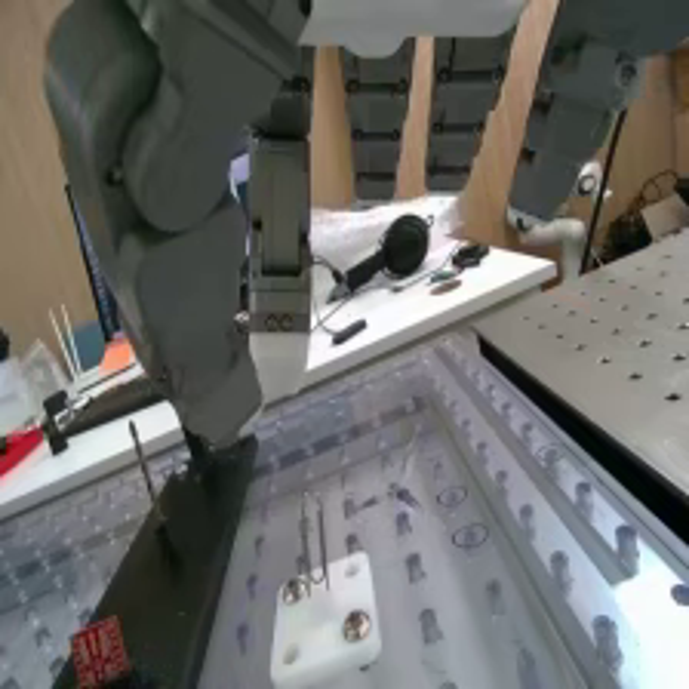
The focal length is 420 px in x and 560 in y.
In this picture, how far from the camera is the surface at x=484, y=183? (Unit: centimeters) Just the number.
247.5
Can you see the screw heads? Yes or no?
yes
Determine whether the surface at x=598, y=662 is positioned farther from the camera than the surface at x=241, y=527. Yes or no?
no
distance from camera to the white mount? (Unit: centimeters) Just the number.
15.4
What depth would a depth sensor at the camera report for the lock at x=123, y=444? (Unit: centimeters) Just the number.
no lock visible
